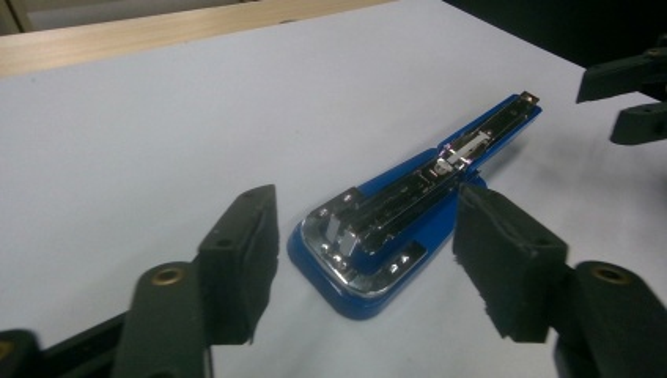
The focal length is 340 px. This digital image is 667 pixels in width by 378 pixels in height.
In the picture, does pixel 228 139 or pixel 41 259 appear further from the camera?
pixel 228 139

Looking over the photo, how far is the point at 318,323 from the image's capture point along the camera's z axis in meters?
0.149

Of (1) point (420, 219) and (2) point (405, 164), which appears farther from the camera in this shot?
(2) point (405, 164)

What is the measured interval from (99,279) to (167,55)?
0.190 metres

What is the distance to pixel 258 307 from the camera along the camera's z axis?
7.7 cm

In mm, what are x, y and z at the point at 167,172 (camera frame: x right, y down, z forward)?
(-91, -9, 188)

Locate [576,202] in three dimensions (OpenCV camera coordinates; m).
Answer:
(0.179, 0.010, 0.247)

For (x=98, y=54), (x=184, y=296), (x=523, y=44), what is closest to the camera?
(x=184, y=296)

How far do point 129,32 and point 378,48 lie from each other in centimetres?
24.1

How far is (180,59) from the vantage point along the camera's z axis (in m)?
0.266

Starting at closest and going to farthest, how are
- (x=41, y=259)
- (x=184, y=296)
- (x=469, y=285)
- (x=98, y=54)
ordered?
(x=184, y=296) → (x=41, y=259) → (x=469, y=285) → (x=98, y=54)

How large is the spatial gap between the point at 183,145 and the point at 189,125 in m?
0.020

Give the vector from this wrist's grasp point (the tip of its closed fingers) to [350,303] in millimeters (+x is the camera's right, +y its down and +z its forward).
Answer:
(-3, 44, 38)

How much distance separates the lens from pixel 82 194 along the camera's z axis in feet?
0.550

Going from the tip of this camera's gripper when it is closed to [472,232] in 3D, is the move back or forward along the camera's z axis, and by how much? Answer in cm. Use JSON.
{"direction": "back", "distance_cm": 2.1}

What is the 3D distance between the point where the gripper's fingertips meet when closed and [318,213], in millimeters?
59

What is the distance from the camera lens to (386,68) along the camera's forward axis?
32.7 cm

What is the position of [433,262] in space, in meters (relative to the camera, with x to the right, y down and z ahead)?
(0.055, 0.040, 0.184)

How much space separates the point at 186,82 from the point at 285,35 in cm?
12.6

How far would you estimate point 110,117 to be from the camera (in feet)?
0.682

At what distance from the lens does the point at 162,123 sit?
0.214 metres

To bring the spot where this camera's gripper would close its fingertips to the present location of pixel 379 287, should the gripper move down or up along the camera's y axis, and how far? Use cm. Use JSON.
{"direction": "down", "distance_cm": 3.7}

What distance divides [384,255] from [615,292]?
102 mm

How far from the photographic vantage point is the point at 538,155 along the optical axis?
10.98 inches

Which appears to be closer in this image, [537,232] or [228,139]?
[537,232]

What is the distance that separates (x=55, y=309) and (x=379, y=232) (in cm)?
13.4

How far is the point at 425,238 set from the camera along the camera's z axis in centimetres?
18.0
